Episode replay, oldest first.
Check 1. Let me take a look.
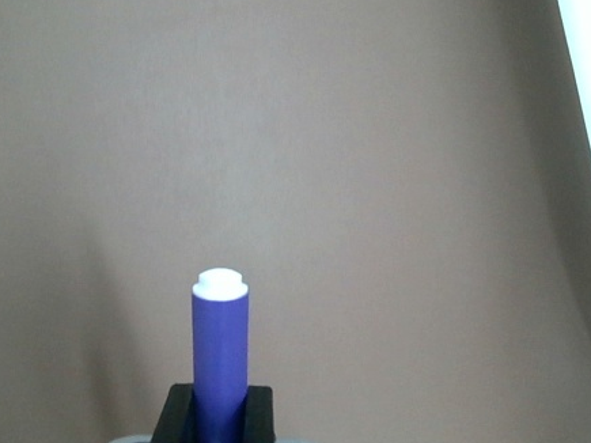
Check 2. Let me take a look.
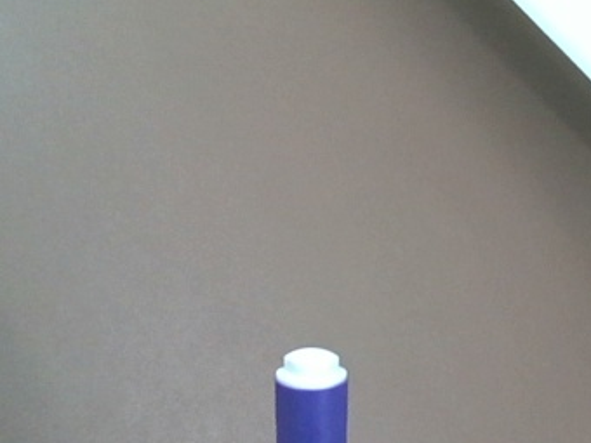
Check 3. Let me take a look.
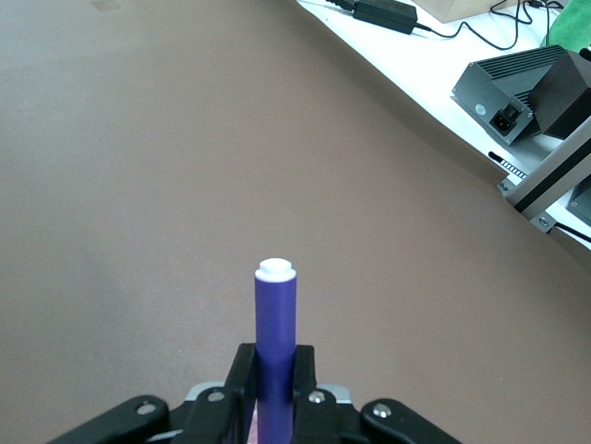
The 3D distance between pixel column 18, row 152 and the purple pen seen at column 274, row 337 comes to 32.4 cm.
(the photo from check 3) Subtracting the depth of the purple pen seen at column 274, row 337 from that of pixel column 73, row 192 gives 18.8 cm.
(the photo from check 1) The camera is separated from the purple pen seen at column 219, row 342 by 13.8 cm.
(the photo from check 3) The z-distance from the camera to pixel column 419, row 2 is 71.7 cm.
